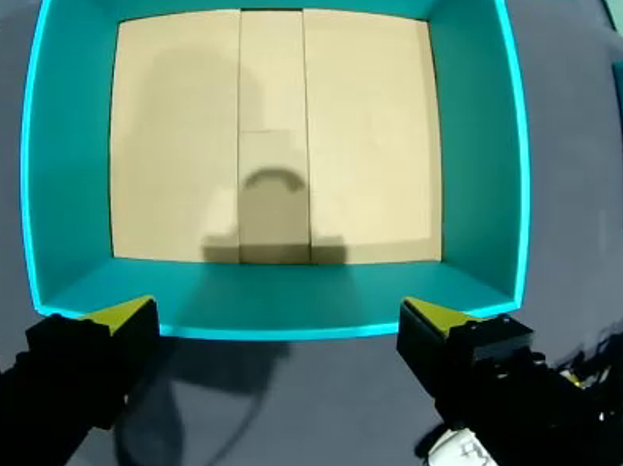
depth of the point at 320,43 ... 0.300 m
camera depth of the point at 522,340 ... 0.069 m
the point at 166,357 or the point at 527,147 farther away ... the point at 166,357
d(the point at 415,267, the point at 522,340) ... 0.255 m
measured depth of the point at 541,345 ... 0.396 m
depth to the point at 35,63 ... 0.160 m
depth to the point at 415,267 ... 0.319 m
